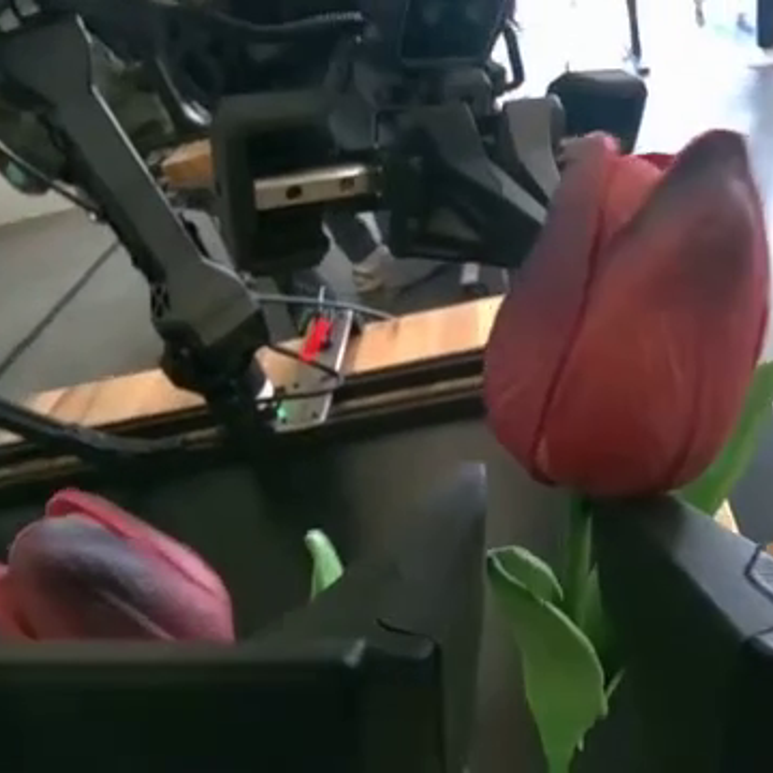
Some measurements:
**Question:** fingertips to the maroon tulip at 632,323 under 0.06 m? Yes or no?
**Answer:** Yes.

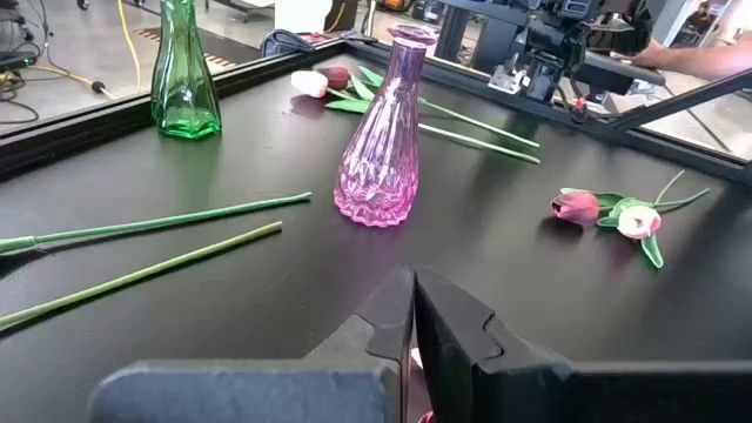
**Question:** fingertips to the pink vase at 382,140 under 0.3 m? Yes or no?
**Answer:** Yes.

